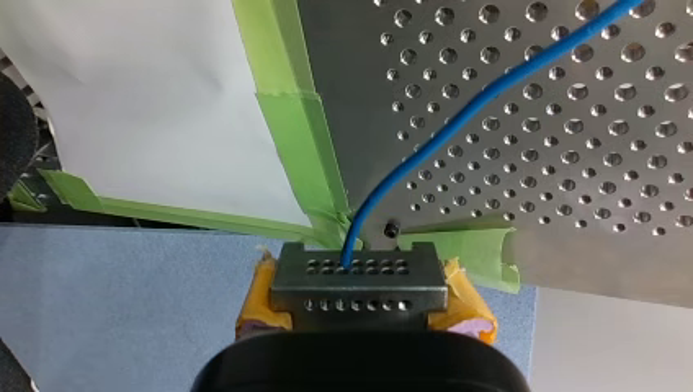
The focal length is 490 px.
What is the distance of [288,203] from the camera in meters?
0.384

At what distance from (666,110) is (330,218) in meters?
0.225

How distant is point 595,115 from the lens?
24.2 centimetres

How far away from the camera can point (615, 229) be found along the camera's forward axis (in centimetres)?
29.0

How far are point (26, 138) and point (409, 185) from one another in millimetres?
329

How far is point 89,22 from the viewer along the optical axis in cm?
32.3

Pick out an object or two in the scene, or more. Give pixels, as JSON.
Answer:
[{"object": "cable", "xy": [458, 123]}]

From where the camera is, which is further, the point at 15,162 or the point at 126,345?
the point at 126,345

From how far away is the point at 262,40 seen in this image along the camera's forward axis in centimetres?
27.7

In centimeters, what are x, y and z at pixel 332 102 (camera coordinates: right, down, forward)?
(-1.0, -6.4, 29.2)

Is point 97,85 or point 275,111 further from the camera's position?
point 97,85

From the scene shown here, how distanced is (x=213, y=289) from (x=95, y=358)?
0.222 m

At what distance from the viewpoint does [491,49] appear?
237 mm

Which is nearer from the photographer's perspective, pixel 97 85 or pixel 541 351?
pixel 97 85

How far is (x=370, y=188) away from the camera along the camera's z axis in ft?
1.102

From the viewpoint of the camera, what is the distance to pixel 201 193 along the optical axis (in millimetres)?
418

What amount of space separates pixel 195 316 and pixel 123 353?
13.2 cm

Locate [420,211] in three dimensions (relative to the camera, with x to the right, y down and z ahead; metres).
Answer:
(0.049, 0.001, 0.335)
